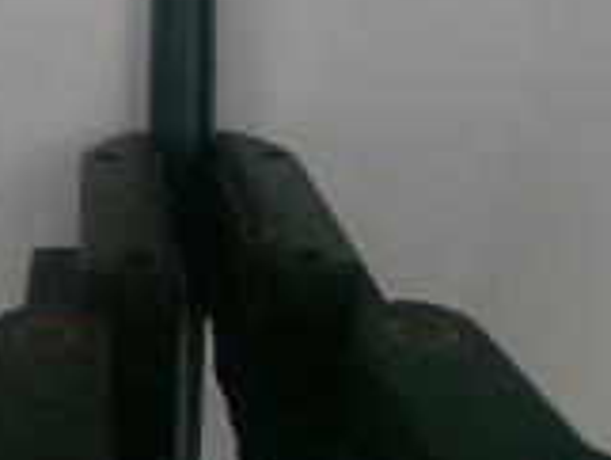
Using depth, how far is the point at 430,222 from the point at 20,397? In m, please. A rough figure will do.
around 0.07m
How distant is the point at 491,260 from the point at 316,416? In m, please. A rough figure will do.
around 0.05m
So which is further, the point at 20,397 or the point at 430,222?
the point at 430,222
